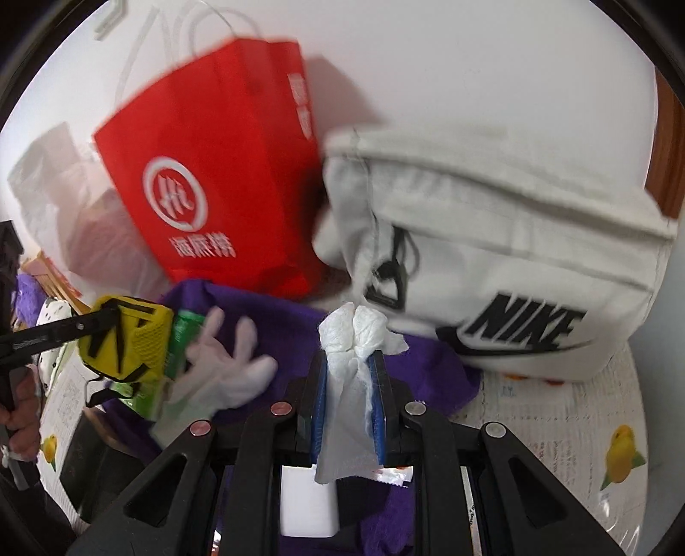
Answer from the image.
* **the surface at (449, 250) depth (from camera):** 157 millimetres
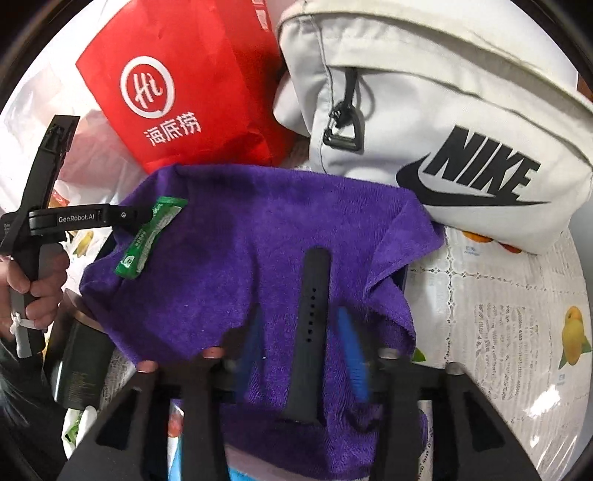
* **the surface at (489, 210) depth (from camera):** 133 millimetres
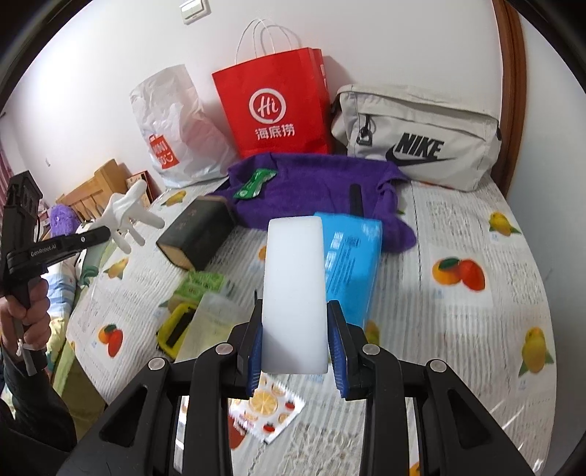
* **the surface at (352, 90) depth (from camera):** 346 millimetres
